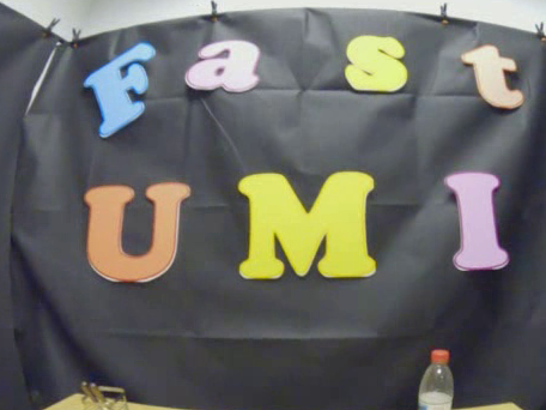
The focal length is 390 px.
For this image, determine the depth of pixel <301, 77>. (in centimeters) ~113.8 cm
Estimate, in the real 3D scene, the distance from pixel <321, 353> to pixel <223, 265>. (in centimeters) ~37.1 cm
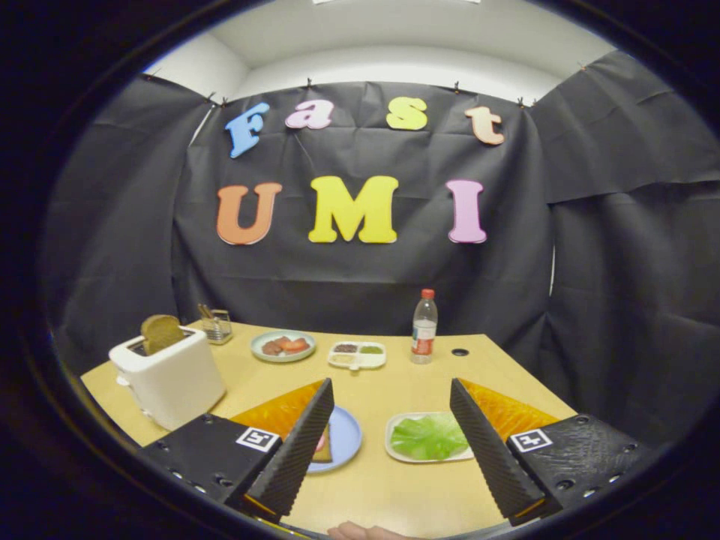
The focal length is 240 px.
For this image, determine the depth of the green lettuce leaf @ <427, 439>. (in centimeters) ~26.8 cm
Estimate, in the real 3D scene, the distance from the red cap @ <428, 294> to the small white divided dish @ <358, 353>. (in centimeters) ~27.3 cm
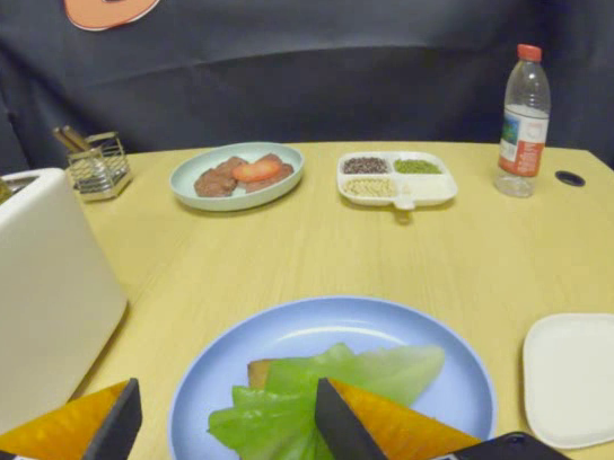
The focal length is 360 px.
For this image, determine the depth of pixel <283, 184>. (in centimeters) ~48.1 cm
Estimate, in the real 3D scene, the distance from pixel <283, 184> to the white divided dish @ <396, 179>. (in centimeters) ~15.7 cm
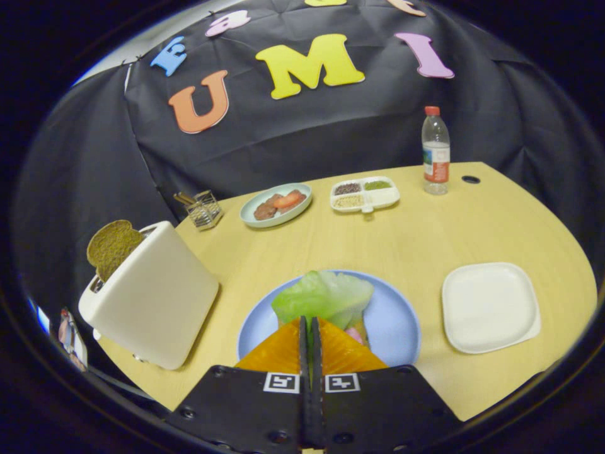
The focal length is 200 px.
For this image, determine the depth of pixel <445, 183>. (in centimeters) ~37.5 cm
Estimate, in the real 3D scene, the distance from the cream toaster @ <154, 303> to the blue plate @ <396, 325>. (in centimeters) ~29.6 cm
